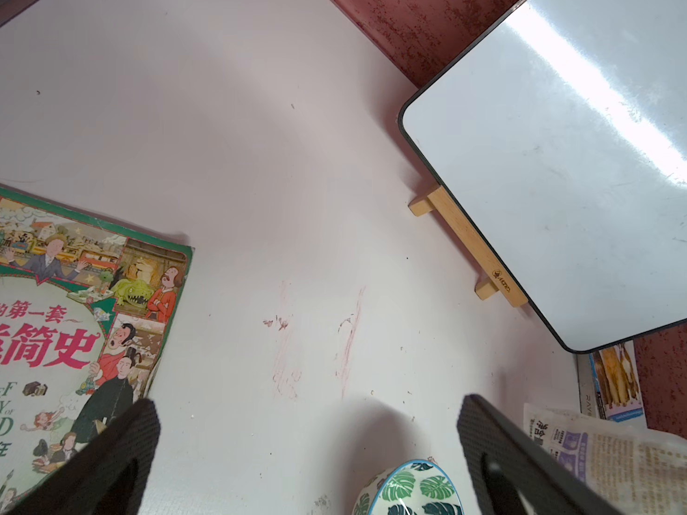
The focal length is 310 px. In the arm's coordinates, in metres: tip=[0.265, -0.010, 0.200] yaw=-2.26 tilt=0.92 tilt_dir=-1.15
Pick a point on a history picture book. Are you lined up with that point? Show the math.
History picture book: at (9, 342)
Going straight down, the gripper lands at: (188, 370)
Error right in the image ≈ -0.112 m
Error up in the image ≈ 0.020 m
Image right, in the arm's axes = (cos(yaw), sin(yaw)) = (cos(-2.26), sin(-2.26)) = (-0.636, -0.772)
Image up, in the arm's axes = (-sin(yaw), cos(yaw)) = (0.772, -0.636)
Move = error right * image right + error up * image up = -0.112 * (-0.636, -0.772) + 0.020 * (0.772, -0.636) = (0.087, 0.074) m
New position = tip + move = (0.265, -0.010) + (0.087, 0.074) = (0.352, 0.064) m
Distance to move = sqrt(0.087^2 + 0.074^2) = 0.114 m
Lined up (within 0.02 m)? 0.114 >= 0.02, so no
